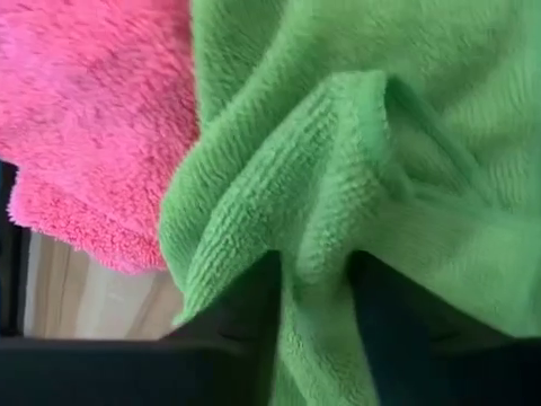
lens-to-spot at column 463, row 113 distance: 99 mm
the spot at column 126, row 100-the spot at column 37, row 266 closer to camera: the spot at column 126, row 100
d(the pink towel near column 72, row 102, the spot at column 108, row 134): 13 mm
the spot at column 126, row 100–the spot at column 463, row 113 distance: 96 mm
extra depth of the pink towel near column 72, row 102 over the spot at column 253, row 42: 20 mm
depth reading for the spot at column 156, row 103: 106 mm
distance from camera to the spot at column 145, row 144: 114 mm
the spot at column 108, row 134 z distance from camera: 116 mm
